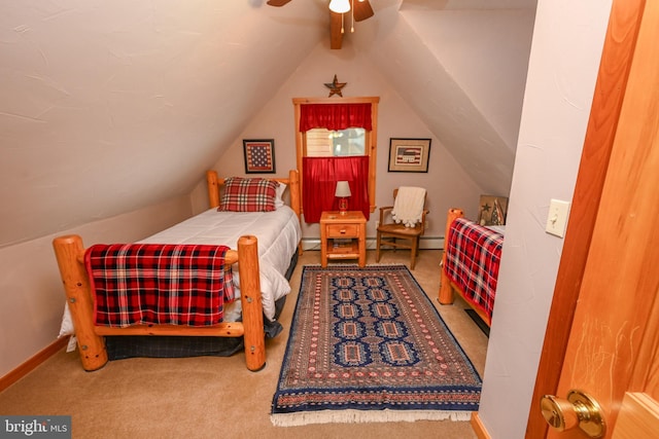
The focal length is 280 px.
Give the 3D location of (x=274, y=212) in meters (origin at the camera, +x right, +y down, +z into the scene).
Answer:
(-0.60, -0.08, 3.09)

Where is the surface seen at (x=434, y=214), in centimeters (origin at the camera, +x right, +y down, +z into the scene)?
(134, -7, 363)

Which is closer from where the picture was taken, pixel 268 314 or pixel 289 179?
pixel 268 314

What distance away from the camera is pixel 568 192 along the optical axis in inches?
31.4

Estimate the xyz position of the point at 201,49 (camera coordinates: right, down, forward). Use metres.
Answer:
(-0.74, -0.98, 1.62)

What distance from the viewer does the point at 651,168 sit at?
1.20 ft

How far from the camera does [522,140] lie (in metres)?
0.99

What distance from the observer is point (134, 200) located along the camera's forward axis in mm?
2426

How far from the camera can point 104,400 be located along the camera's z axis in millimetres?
1503

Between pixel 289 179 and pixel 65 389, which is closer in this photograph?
pixel 65 389

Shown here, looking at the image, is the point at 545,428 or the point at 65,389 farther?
the point at 65,389

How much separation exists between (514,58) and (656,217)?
2.16m

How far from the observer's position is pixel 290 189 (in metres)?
3.45

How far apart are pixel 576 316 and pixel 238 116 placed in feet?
9.70

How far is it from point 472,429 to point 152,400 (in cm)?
163

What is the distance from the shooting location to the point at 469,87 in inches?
83.7

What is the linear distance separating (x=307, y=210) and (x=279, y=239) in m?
1.21

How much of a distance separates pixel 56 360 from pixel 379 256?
2.84 metres

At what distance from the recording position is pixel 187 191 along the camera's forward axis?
11.5 ft

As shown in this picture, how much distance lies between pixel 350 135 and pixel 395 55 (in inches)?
42.1

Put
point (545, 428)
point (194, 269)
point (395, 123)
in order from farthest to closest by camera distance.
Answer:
point (395, 123), point (194, 269), point (545, 428)

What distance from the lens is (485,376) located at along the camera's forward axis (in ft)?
4.13

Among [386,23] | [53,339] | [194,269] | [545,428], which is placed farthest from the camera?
[386,23]
